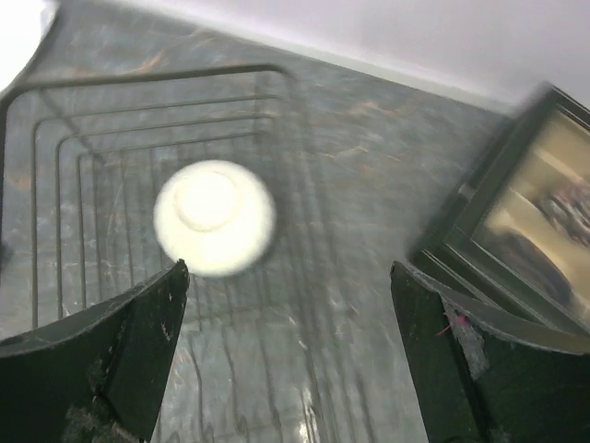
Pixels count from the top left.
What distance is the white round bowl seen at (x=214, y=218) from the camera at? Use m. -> about 0.311 m
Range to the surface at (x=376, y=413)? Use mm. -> about 359 mm
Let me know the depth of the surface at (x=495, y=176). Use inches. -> about 14.2 in
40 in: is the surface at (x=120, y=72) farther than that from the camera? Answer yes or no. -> no
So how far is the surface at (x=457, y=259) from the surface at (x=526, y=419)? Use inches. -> about 11.5 in
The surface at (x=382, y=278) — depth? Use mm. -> about 399 mm
